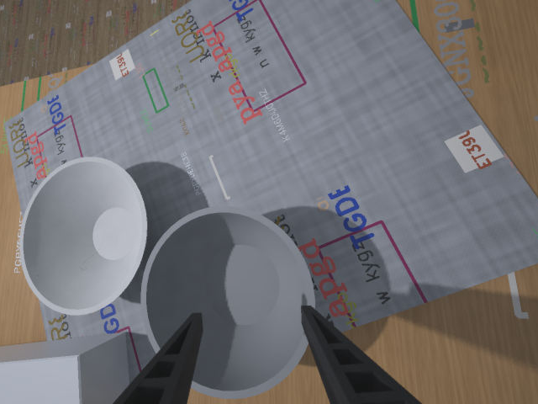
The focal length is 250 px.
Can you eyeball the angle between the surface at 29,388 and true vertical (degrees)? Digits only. 90
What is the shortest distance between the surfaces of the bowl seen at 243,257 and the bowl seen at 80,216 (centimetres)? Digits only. 1.0
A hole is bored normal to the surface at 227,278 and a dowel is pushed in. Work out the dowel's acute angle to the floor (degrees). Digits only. 90
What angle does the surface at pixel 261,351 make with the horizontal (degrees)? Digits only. 60
